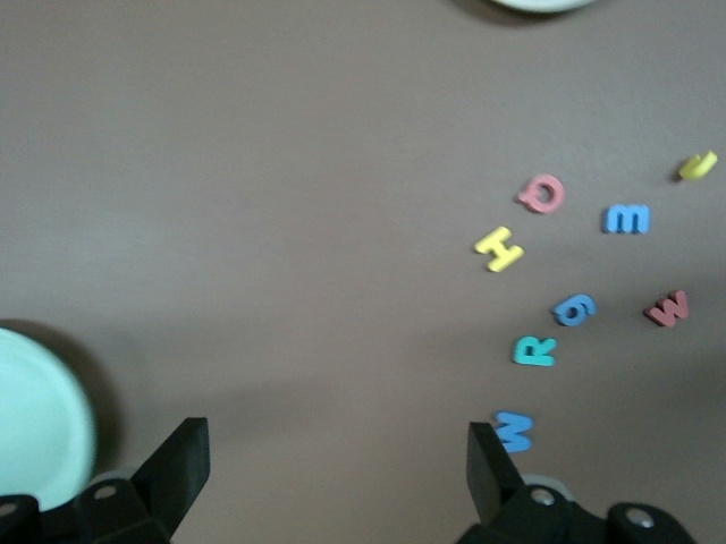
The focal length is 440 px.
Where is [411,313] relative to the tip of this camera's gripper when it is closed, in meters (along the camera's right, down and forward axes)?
(0.051, -0.029, 0.235)

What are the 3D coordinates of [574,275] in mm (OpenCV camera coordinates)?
(191, -1, 402)

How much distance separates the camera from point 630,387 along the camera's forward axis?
40.8 cm

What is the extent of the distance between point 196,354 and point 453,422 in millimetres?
242

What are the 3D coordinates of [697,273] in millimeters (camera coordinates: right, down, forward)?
(307, -3, 404)

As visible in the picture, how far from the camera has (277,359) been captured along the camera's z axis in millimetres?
398

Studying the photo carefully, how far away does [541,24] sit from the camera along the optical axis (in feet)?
1.271

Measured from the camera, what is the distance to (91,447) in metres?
0.374

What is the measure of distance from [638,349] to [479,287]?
6.38 inches

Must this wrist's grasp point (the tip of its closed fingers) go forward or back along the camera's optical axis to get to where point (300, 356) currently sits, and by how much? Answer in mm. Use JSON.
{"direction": "forward", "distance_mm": 234}

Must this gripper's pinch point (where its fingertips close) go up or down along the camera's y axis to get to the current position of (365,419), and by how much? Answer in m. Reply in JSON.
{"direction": "down", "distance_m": 0.069}

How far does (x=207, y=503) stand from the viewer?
1.324 ft

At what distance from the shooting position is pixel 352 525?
1.340 ft

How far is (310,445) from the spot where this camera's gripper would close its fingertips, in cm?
26.0

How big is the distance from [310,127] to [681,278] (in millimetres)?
367

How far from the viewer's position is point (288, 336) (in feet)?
1.302

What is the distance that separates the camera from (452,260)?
1.304 ft

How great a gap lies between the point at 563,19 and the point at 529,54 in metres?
0.043

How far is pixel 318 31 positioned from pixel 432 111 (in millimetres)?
122

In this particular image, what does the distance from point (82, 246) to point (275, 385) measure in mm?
211

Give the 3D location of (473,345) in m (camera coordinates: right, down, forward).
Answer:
(0.098, 0.062, 0.402)

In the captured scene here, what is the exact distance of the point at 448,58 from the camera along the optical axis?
0.387 metres
